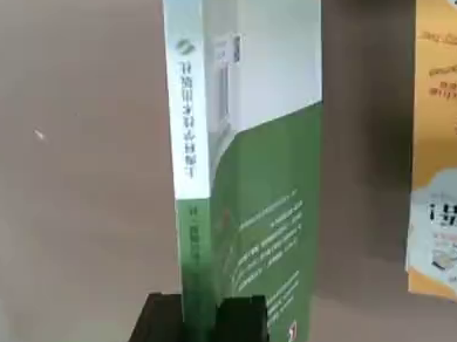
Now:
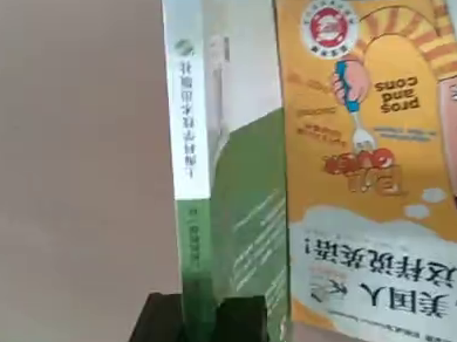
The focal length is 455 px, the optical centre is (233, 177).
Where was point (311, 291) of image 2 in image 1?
[432, 258]
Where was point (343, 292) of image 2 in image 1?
out of view
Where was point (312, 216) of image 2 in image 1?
[440, 179]
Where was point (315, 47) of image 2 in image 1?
out of view
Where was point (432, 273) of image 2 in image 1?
out of view
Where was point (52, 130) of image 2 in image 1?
[133, 113]
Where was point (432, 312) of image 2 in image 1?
out of view
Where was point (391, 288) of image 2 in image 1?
out of view
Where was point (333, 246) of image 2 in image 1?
out of view
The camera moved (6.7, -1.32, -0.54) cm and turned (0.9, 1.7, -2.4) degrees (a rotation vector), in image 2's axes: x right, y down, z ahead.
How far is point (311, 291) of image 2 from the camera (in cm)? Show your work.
Match in image 1: (432, 258)
Lens distortion: small
Without the rotation = (432, 258) rotated by (-0.9, -1.7, 2.4) degrees = (413, 272)
Disparity in x = 413 − 311 = 102 px
Pixels from centre = 413 − 233 = 180 px
Depth = (focal length × move right − pixels from centre × move ahead) ÷ disparity = (455 × 6.7 − 180 × (-0.54)) ÷ 102 = (3048.5 − (-97.2)) ÷ 102 = 3145.7 ÷ 102 = 30.8 cm
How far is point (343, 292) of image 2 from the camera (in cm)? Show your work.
Match in image 1: out of view, so can't triangulate
Depth ≈ 29.0 cm
